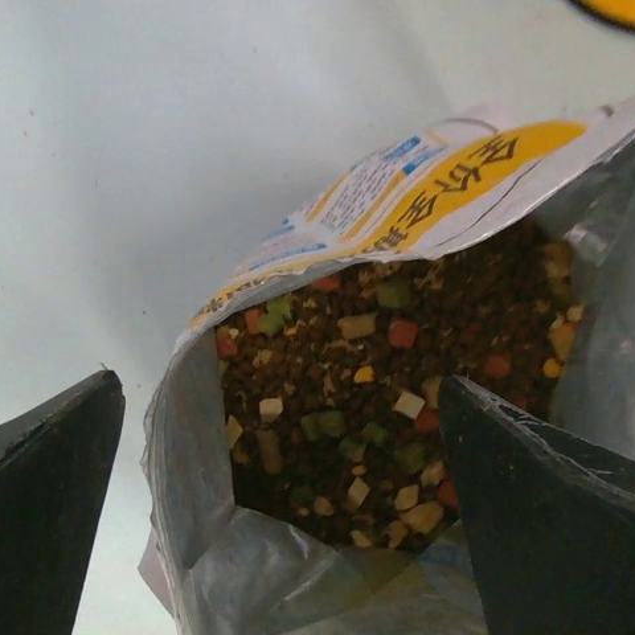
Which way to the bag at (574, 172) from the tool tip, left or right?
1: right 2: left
1

